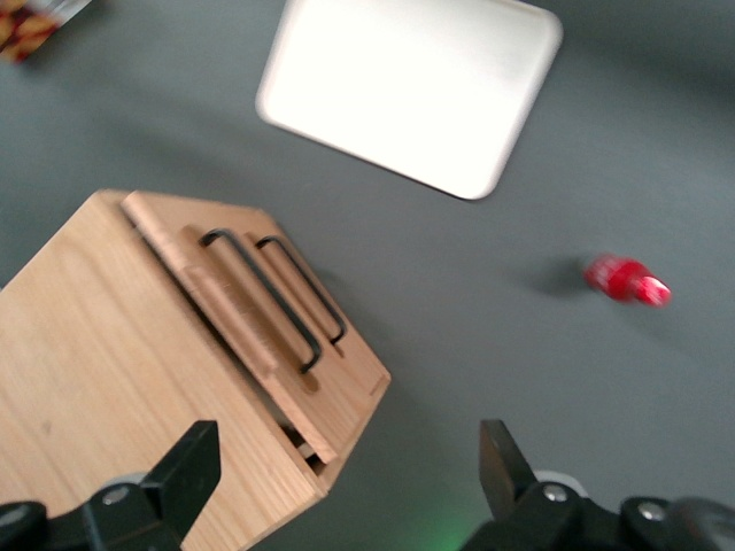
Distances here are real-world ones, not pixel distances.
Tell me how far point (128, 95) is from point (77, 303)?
506 millimetres

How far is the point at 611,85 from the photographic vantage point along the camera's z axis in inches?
23.26

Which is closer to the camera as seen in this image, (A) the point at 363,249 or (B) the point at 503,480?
(B) the point at 503,480

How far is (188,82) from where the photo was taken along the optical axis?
71.5 centimetres

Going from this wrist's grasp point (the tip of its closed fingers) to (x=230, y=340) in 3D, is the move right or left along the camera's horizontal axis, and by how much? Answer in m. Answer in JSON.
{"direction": "left", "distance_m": 0.111}

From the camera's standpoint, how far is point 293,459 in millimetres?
353

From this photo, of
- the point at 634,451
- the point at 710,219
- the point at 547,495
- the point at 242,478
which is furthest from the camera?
the point at 634,451

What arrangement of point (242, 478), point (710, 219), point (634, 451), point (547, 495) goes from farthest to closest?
point (634, 451) → point (710, 219) → point (242, 478) → point (547, 495)

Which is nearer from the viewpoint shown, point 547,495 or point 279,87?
point 547,495

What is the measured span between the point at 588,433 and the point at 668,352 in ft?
0.524

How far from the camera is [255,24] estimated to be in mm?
682

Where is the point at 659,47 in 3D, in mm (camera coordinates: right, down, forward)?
(377, -300, 575)

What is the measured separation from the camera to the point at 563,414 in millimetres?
647

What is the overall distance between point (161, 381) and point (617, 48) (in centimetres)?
67.5

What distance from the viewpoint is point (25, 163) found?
797 mm

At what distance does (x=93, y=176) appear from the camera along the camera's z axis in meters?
0.770

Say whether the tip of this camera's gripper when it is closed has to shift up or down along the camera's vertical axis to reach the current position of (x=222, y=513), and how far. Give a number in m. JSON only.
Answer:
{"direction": "down", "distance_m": 0.148}

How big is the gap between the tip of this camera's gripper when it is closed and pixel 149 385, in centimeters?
28.9

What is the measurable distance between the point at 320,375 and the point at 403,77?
447mm

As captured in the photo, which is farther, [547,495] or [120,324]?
[120,324]

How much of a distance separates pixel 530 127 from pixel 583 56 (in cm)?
11.4

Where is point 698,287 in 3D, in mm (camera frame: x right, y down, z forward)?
(442, 16, 594)

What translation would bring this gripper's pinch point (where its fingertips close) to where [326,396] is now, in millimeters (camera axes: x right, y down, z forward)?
(-35, 65, 279)

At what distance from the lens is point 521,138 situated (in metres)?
0.621

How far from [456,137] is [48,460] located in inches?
23.98

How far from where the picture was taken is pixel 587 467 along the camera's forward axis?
64.7 cm

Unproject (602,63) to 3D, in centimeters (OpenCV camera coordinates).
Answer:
(30.9, -28.7, 59.0)
